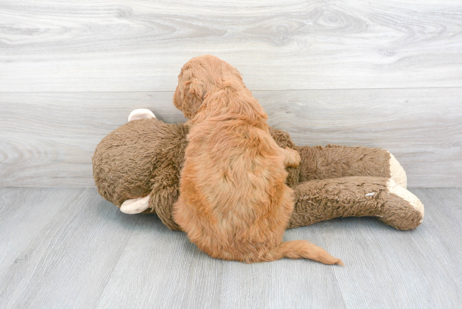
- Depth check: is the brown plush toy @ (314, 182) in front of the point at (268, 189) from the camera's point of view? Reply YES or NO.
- NO.
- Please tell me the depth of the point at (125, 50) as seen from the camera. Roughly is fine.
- 79 cm.
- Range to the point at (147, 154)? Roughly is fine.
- 72 cm.
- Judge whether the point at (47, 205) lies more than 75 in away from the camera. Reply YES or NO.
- NO.
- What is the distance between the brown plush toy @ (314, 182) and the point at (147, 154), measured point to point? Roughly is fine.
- 28 cm.
